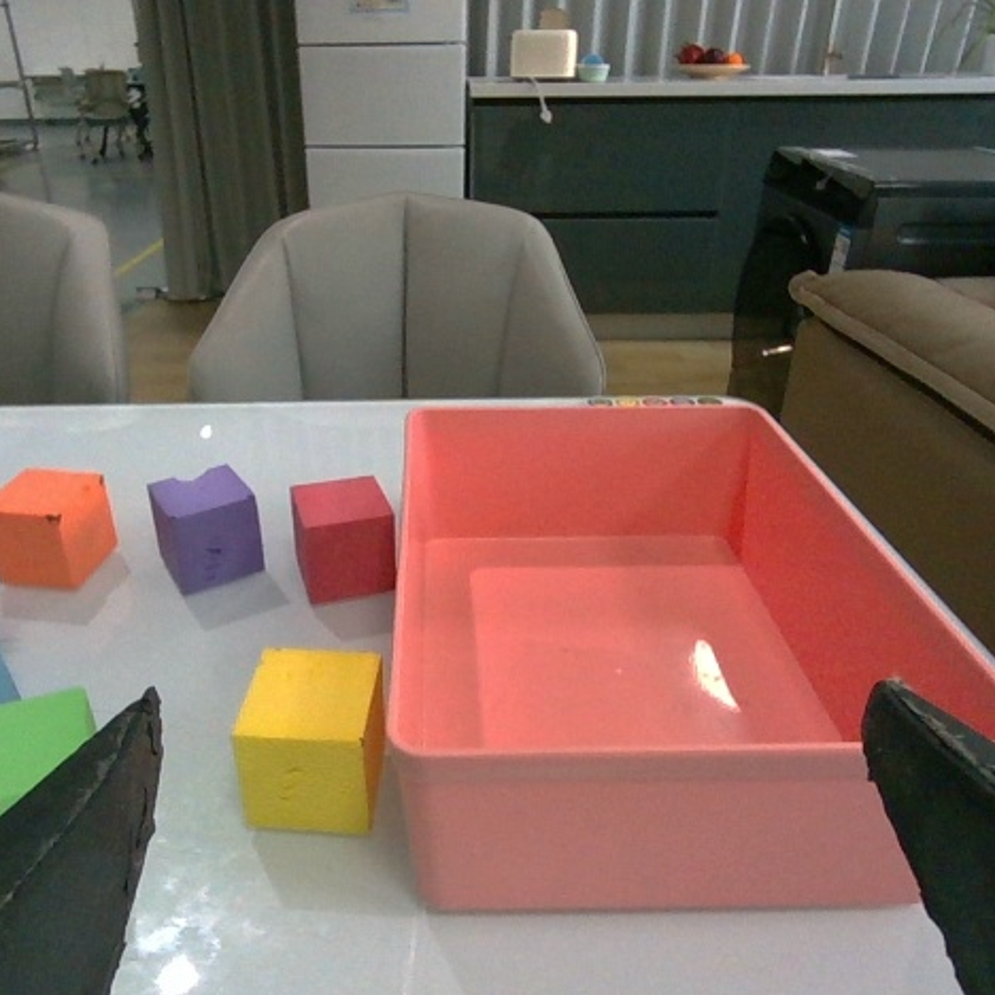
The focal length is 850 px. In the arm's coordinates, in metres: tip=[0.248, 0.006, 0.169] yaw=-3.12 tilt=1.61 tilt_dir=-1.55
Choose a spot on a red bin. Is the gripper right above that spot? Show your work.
Red bin: pixel (645, 840)
Spot straight below the gripper: below the image
Gap right in the image: about 0.079 m
Gap up in the image: about 0.160 m
Image right, in the arm's axes = (cos(yaw), sin(yaw)) = (cos(-3.12), sin(-3.12)) = (-1.000, -0.022)
Image up, in the arm's axes = (-sin(yaw), cos(yaw)) = (0.022, -1.000)
Move = gap right * image right + gap up * image up = 0.079 * (-1.000, -0.022) + 0.160 * (0.022, -1.000) = (-0.075, -0.162) m
Goal = tip + move = (0.248, 0.006) + (-0.075, -0.162) = (0.173, -0.156) m
Length of the move = sqrt((-0.075)^2 + (-0.162)^2) = 0.179 m
Lined up (within 0.02 m)? 0.179 >= 0.02, so no
